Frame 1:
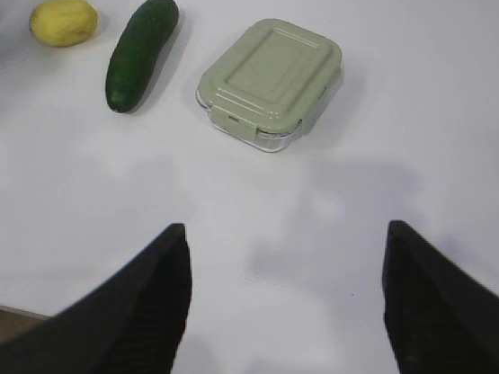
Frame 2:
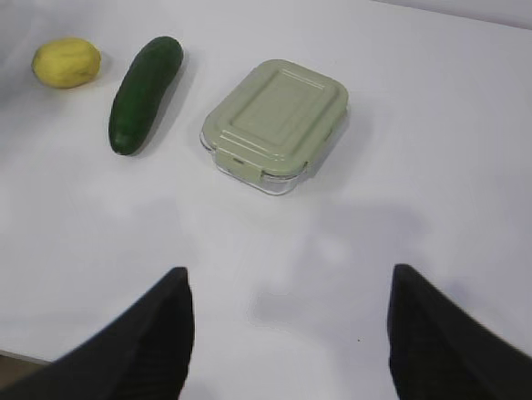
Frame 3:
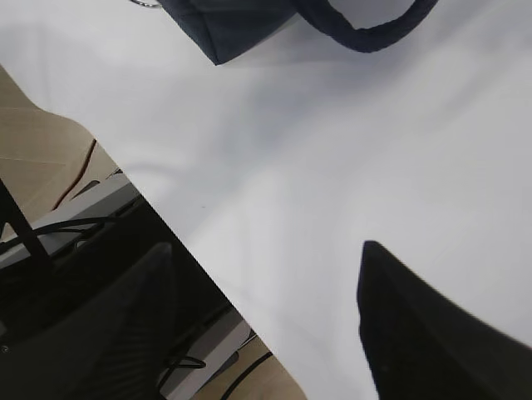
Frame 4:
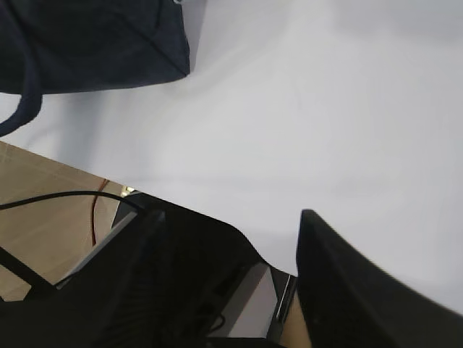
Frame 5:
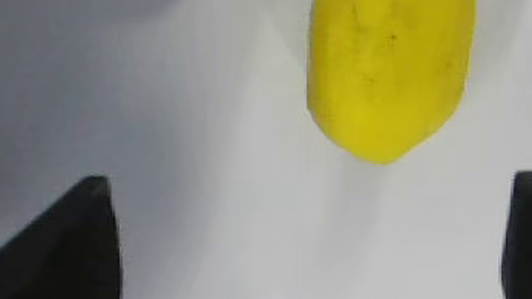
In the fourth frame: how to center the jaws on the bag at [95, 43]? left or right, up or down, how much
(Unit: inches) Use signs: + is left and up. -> [+3.9, +1.6]
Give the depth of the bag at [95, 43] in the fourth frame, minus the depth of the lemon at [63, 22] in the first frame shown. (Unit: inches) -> -7.0
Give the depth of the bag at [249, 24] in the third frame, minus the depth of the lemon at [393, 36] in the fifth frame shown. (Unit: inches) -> 3.2
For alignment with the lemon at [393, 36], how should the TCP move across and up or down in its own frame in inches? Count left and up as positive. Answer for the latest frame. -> [-0.9, +0.0]
